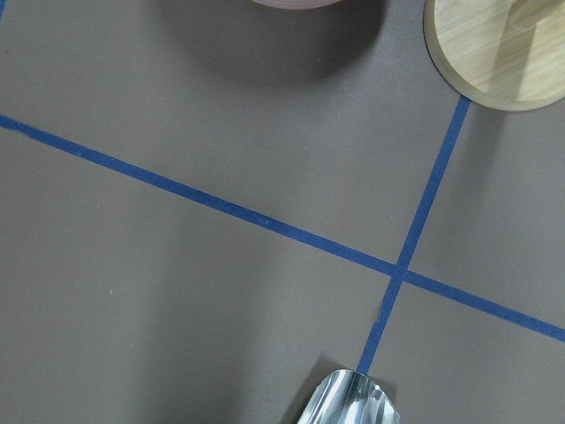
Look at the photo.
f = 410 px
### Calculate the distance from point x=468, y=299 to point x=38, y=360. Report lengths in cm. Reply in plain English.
The distance separating point x=468, y=299 and point x=38, y=360 is roughly 36.2 centimetres.

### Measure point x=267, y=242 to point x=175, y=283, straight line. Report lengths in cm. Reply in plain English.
The straight-line distance between point x=267, y=242 and point x=175, y=283 is 8.4 centimetres.

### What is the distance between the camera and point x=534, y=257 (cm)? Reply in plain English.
Measured from the camera, point x=534, y=257 is 34.0 centimetres away.

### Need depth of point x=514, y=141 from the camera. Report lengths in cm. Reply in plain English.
Relative to the camera, point x=514, y=141 sits at a depth of 34.3 centimetres.

